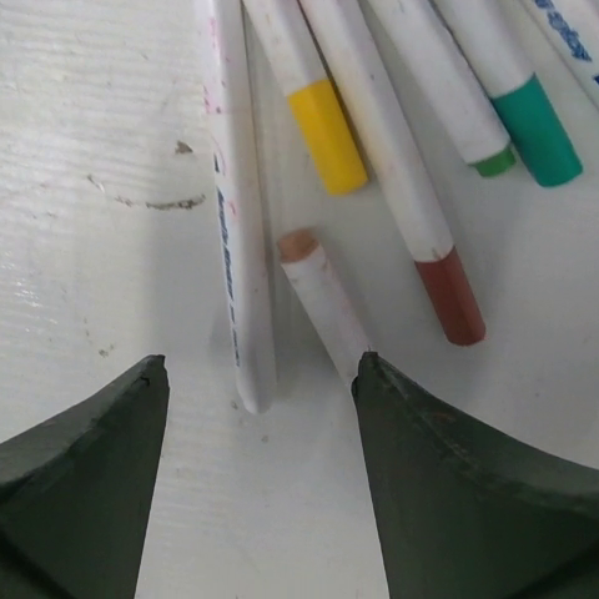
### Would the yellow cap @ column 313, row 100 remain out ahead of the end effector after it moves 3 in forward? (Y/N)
N

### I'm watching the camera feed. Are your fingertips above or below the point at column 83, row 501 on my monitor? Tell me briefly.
The fingertips appear above the point at column 83, row 501 in the frame.

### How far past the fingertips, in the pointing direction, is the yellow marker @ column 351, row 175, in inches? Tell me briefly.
1.6 in or so.

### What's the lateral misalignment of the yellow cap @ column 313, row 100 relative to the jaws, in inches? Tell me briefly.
Estimate: 0.6 in right.

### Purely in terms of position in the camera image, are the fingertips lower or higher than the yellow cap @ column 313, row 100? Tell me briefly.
In the camera image, the fingertips appear lower than the yellow cap @ column 313, row 100.

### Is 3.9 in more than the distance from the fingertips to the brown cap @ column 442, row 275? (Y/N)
Y

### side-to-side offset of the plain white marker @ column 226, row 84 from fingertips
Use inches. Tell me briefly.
0.4 in left, more or less.

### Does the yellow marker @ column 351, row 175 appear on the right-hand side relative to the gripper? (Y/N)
Y

